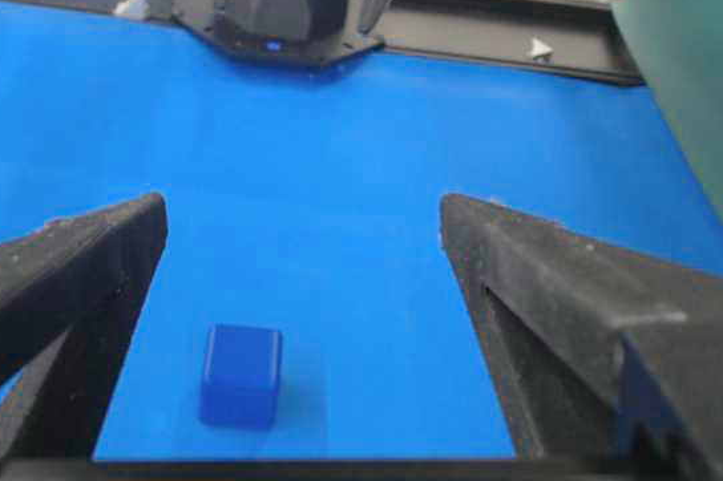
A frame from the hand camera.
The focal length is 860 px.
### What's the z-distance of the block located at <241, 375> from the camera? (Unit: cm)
about 44.0cm

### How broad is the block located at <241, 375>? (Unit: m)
about 0.038m

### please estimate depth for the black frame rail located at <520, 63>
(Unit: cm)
about 82.4cm

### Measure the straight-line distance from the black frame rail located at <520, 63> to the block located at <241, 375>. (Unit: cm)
about 49.6cm

